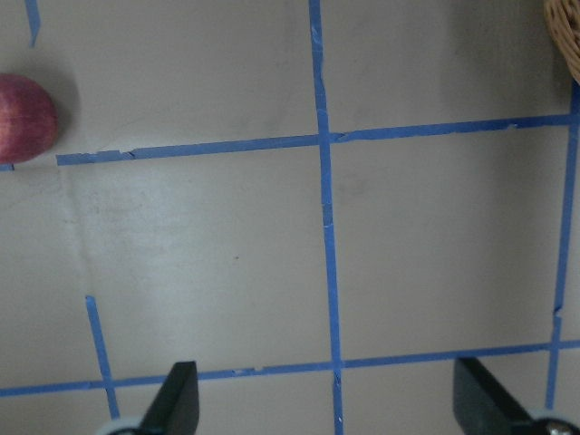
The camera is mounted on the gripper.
Up or down relative to the camera picture to get the arm pointing at the red apple?
A: up
B: down
Answer: A
Compute the lateral displacement of the red apple from the center of the fingertips.
A: 22.3 centimeters to the left
B: 22.3 centimeters to the right
Answer: A
distance from camera to the red apple?
A: 33.3 centimeters
B: 18.8 centimeters
Answer: A
